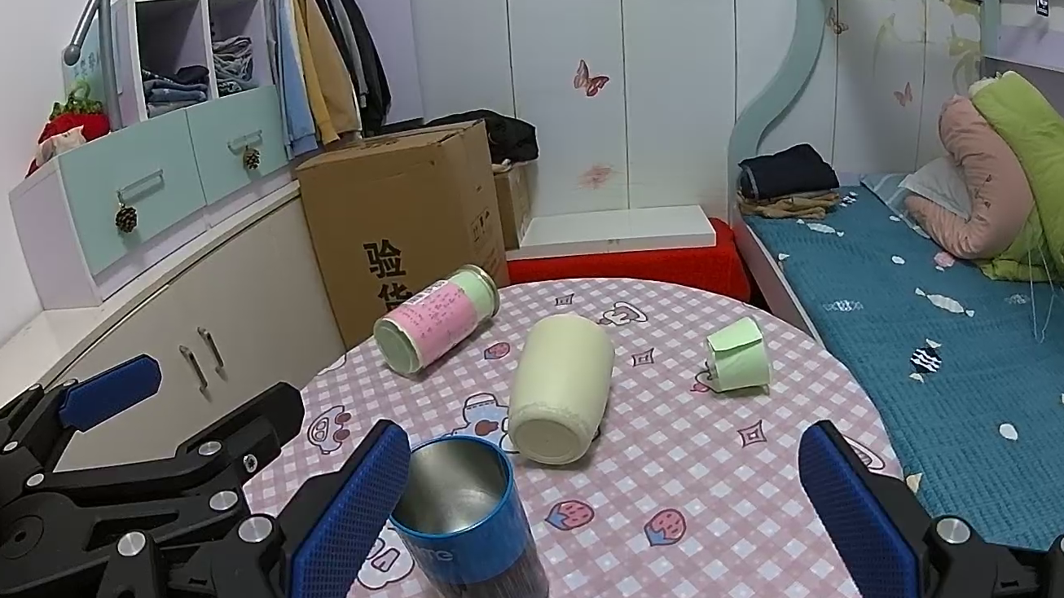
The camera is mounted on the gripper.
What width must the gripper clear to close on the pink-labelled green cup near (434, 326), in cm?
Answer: I'd estimate 6.7 cm.
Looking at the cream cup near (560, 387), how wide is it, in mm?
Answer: Close to 73 mm.
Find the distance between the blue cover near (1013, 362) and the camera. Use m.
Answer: 0.787 m.
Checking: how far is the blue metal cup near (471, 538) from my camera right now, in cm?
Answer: Estimated at 19.3 cm.
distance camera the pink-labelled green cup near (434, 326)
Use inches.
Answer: It's roughly 18.9 in from the lens.
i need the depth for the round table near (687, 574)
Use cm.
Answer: Somewhere near 27.1 cm.
